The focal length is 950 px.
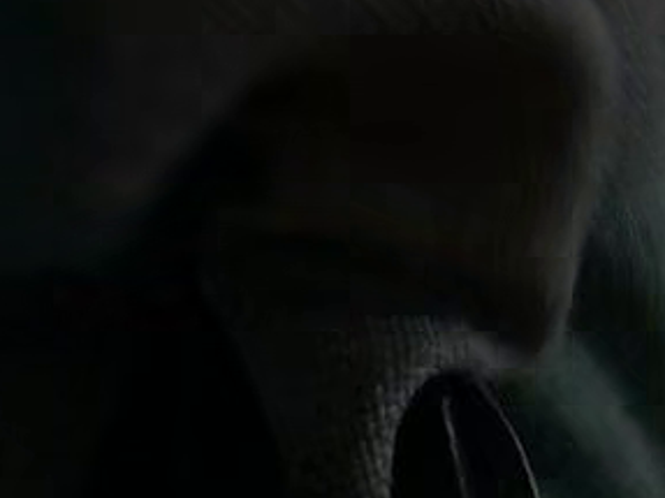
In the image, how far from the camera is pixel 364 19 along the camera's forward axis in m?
0.06

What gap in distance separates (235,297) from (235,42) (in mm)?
26

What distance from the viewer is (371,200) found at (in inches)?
2.93

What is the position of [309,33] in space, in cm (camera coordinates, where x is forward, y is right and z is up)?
(6.1, -0.2, 1.4)

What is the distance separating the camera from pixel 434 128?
0.07 m

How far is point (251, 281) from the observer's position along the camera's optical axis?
0.08 m

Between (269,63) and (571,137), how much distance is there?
26 millimetres

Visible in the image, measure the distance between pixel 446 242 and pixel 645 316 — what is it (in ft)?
0.17

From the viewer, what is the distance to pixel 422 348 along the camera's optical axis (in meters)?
0.08

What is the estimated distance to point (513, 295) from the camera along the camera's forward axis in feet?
0.27

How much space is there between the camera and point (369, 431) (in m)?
0.07

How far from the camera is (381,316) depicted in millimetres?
77

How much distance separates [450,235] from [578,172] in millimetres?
11

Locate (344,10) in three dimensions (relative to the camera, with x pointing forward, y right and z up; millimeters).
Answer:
(60, 1, 15)

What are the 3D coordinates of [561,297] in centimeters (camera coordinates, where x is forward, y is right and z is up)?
(8.9, 2.0, -0.4)

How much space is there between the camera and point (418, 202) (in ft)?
0.25
